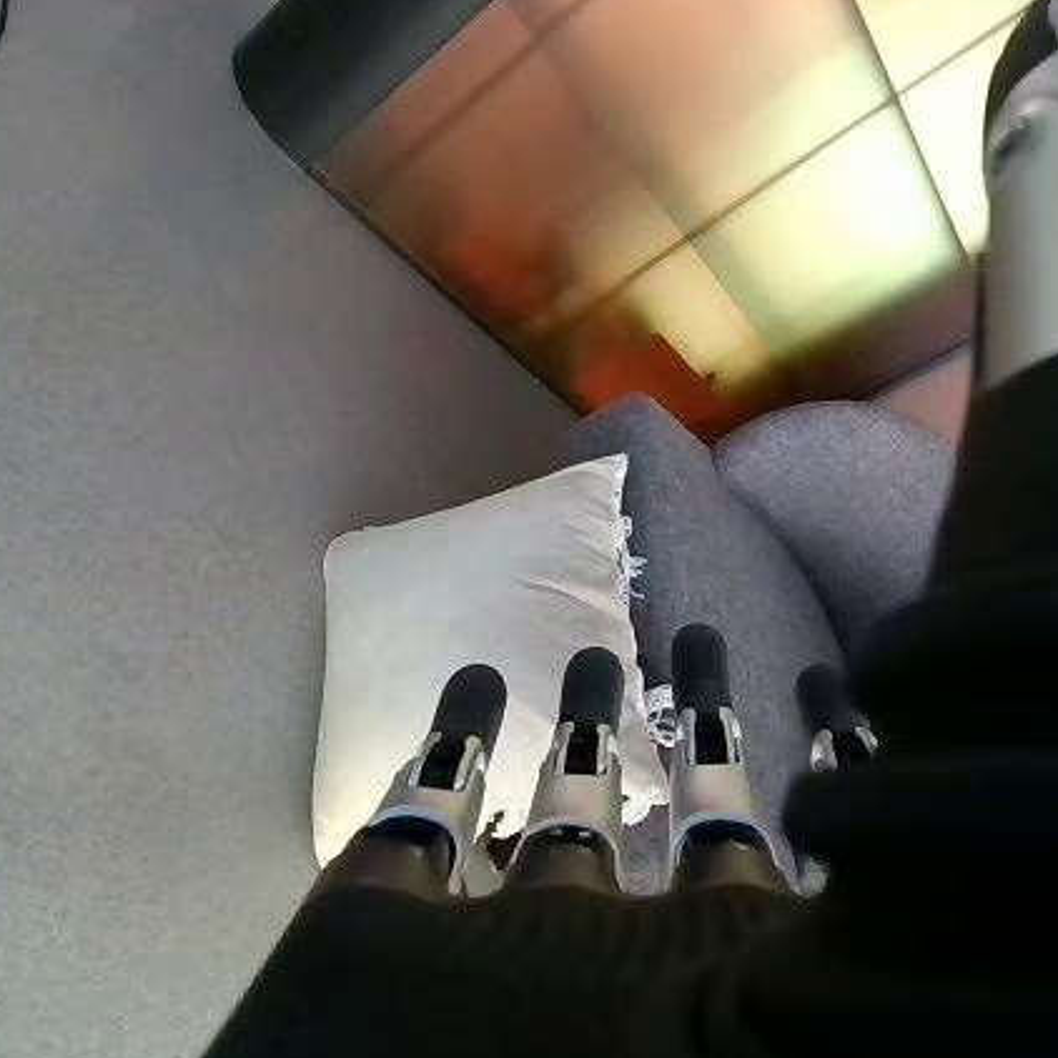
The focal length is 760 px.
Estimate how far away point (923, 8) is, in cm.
125.6
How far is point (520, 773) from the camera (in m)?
0.738
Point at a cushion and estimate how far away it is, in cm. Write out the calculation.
Pixel: (507, 582)
Edges: (327, 677), (633, 640)
Size in the image = √((633 - 327)² + (677 - 640)²) = 308 px
True size ≈ 34.8 cm
Distance from the camera = focal length × true size / size in the image = 760 × 34.8 / 308 = 85.9 cm
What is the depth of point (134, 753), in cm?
72.2
